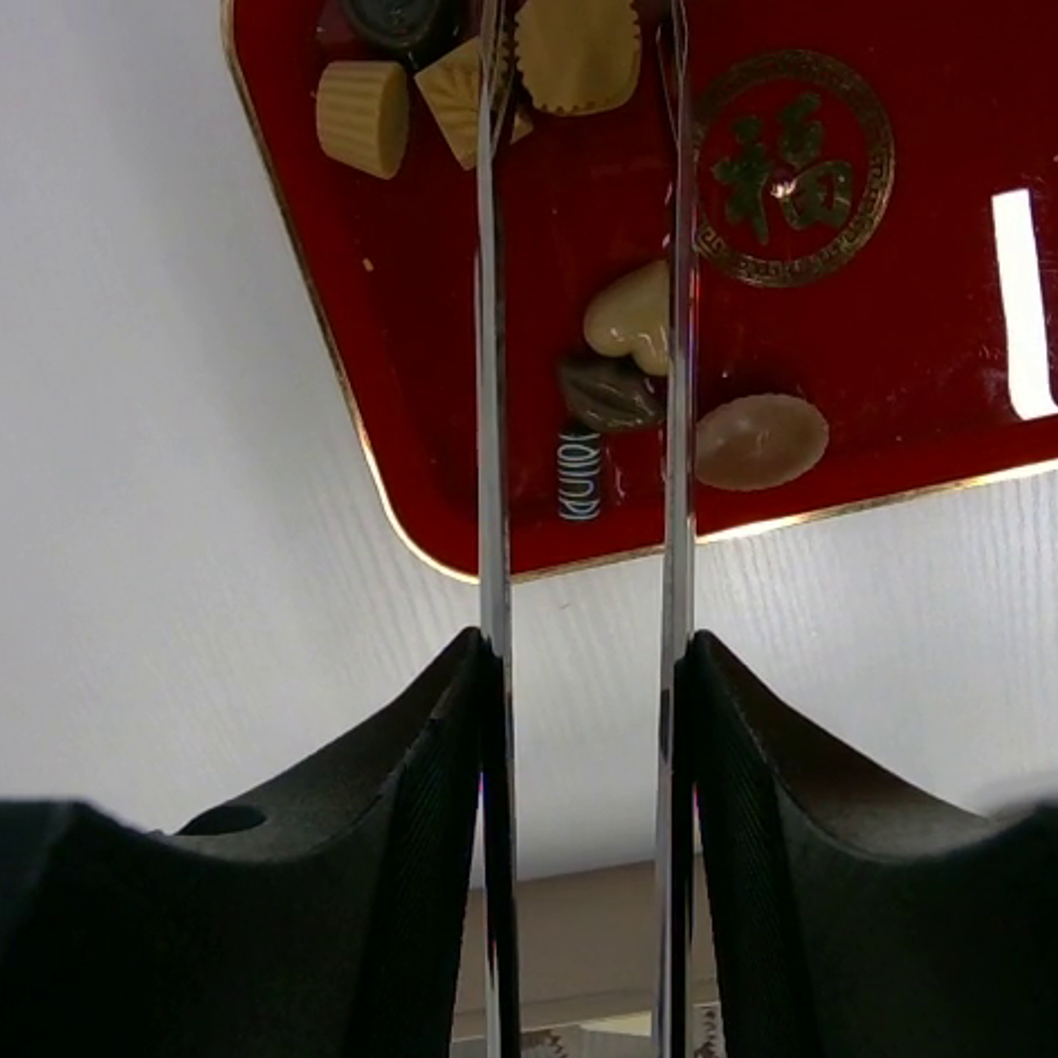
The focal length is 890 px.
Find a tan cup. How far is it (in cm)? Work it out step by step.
Location: (362, 117)
Edges: (315, 120), (407, 120)
Apparent size = 407 - 315 = 92 px
True size ≈ 2.1 cm
Depth = focal length * true size / apparent size = 890 * 2.1 / 92 = 20.3 cm
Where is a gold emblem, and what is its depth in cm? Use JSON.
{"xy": [796, 169], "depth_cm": 21.7}
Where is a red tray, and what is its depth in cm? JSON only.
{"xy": [1009, 338], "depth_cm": 22.9}
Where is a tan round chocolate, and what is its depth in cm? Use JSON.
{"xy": [578, 41], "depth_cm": 19.3}
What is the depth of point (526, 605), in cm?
26.7
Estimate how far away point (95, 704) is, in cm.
28.9
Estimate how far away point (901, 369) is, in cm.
23.3
